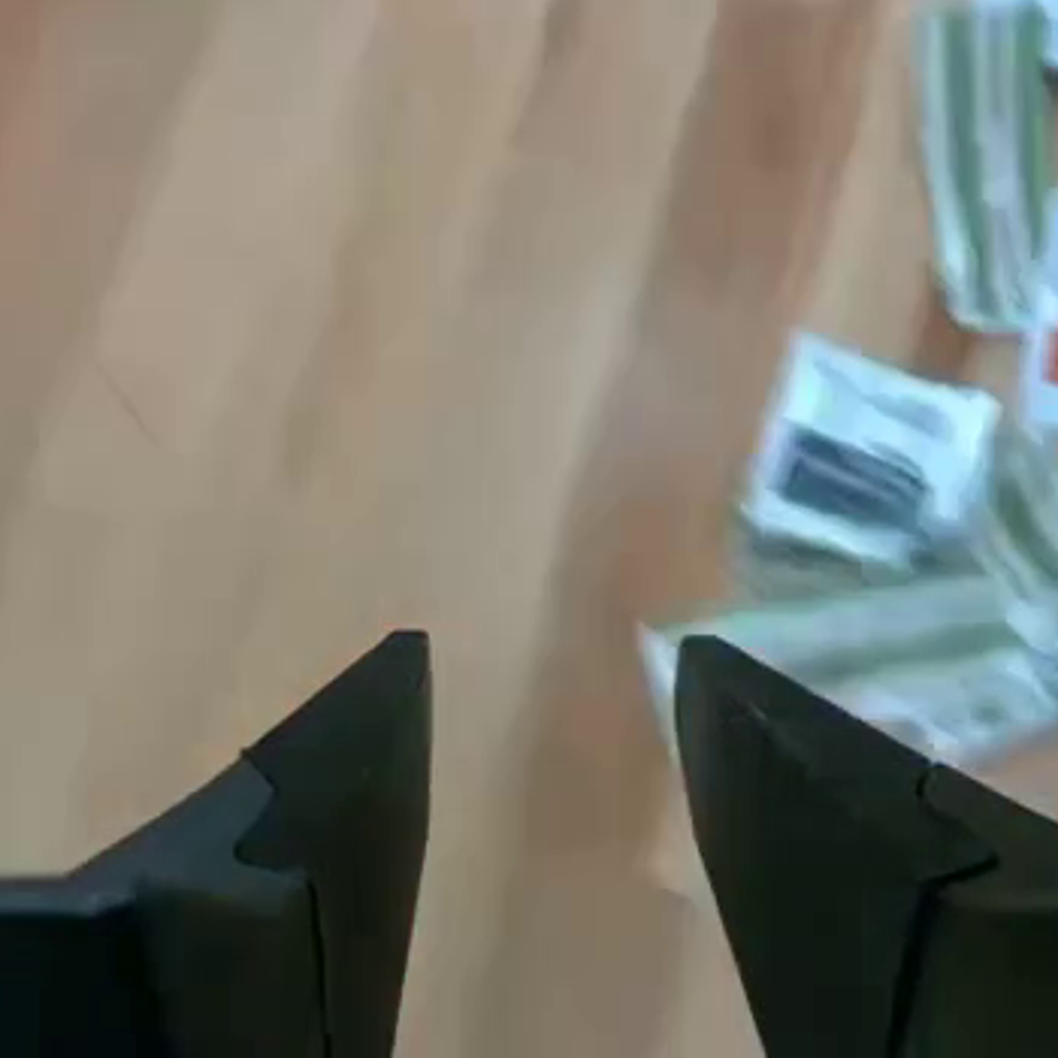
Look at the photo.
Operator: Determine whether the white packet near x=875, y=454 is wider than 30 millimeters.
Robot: yep
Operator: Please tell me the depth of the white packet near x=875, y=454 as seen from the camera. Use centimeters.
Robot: roughly 23.9 centimeters
